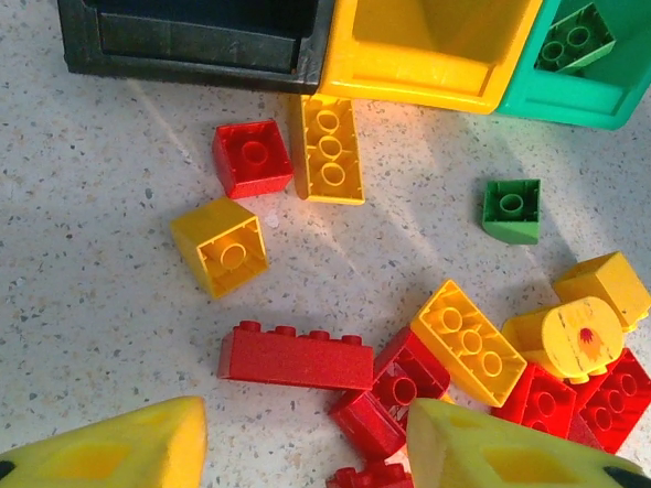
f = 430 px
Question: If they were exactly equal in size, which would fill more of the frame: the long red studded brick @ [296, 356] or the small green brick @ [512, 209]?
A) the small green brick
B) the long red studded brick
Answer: B

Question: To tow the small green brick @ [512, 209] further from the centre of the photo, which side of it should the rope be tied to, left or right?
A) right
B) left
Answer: A

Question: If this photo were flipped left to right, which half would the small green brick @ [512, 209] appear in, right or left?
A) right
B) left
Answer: B

